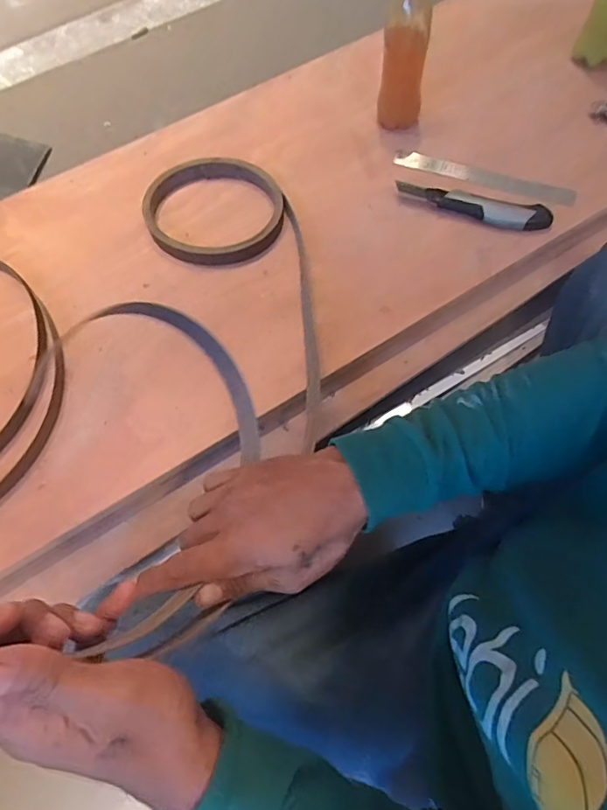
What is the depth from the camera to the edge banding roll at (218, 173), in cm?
64.5
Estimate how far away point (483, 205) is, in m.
0.617
